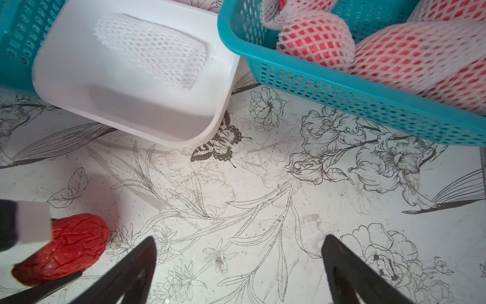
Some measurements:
Q1. Robot, is the white tub at [126, 113] under 60 centimetres from your finger tips?
[A] No
[B] Yes
A1. B

Q2. I need the approach-axis distance from the fingertips to the bare apple at [65, 244].
[A] 2.9 centimetres
[B] 5.3 centimetres
A2. B

Q3. Tell me which way, left or right, the TCP should go for the bare apple at [65, 244].
[A] left
[B] right
A3. A

